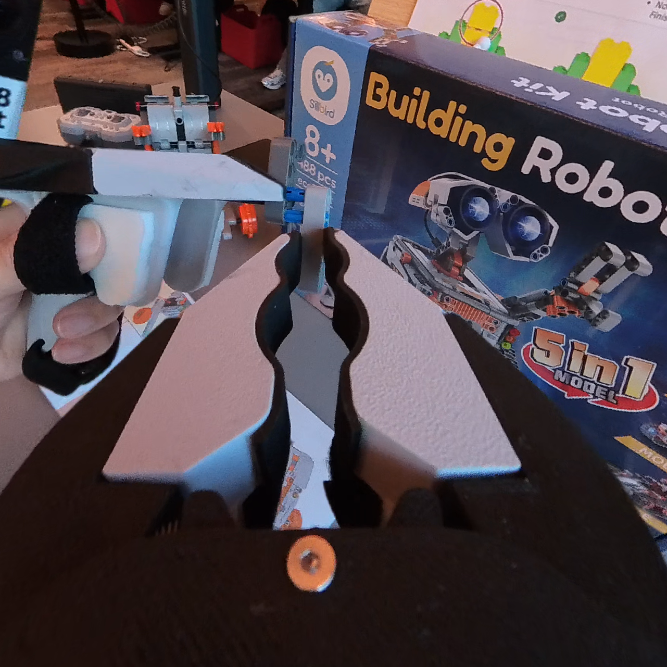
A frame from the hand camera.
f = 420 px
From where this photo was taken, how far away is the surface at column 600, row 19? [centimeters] 24 cm
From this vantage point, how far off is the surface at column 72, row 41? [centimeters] 244 cm
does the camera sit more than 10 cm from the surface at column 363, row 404 nope
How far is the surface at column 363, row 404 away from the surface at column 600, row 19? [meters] 0.30 m
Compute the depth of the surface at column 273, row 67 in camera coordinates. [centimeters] 271 cm
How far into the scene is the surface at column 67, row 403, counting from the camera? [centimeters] 30 cm
